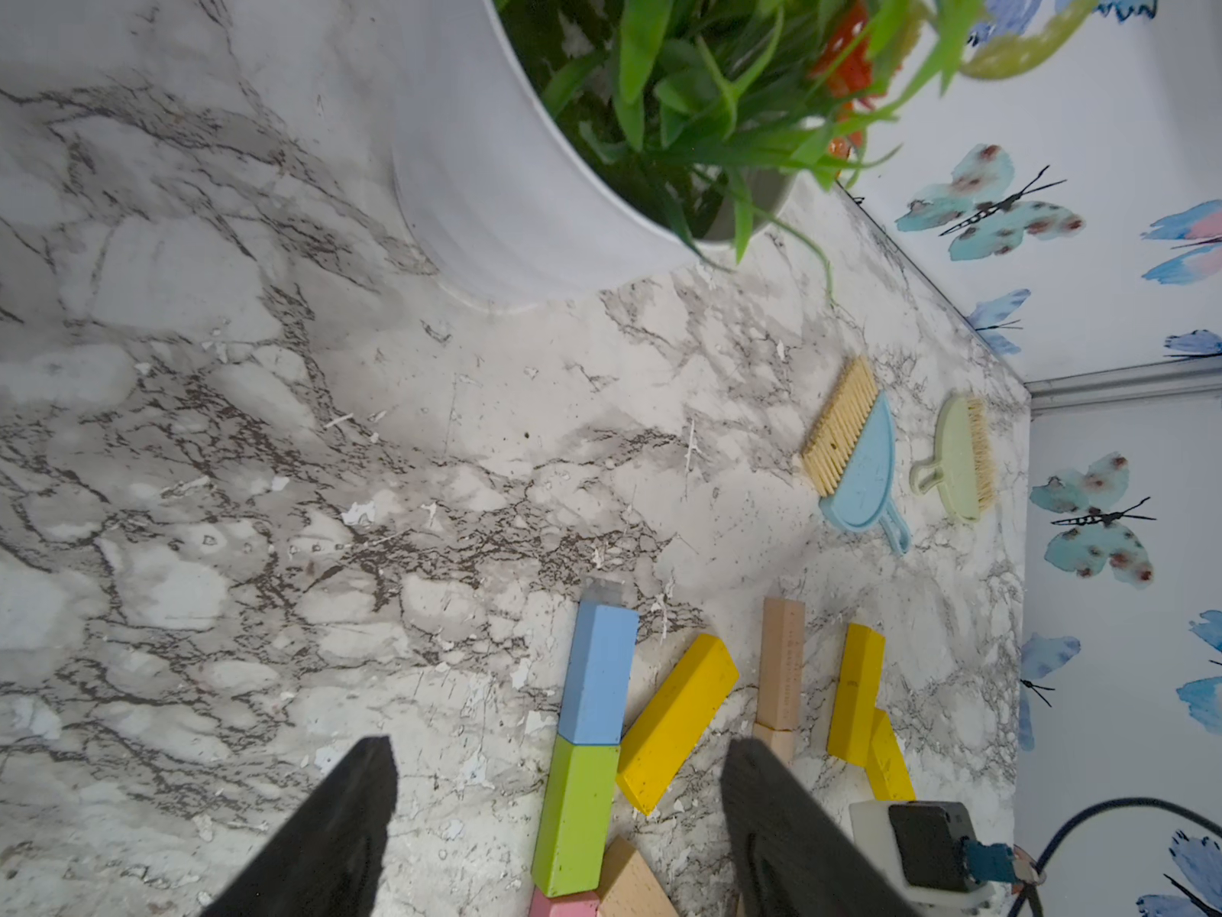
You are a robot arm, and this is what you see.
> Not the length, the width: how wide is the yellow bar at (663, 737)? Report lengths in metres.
0.034 metres
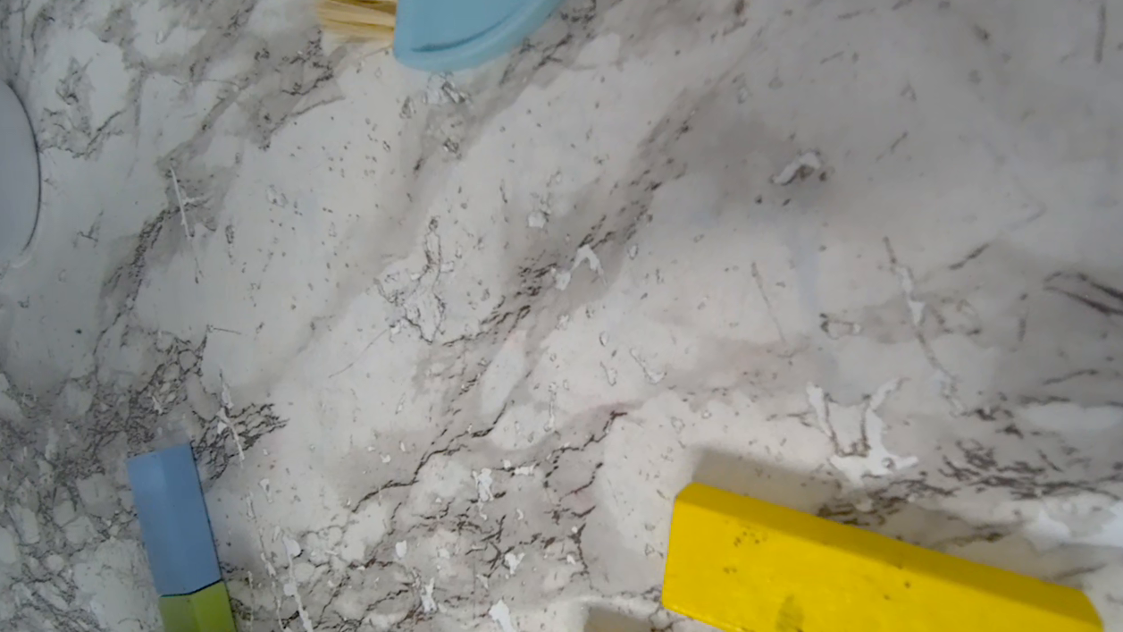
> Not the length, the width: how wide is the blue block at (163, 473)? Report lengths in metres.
0.030 metres
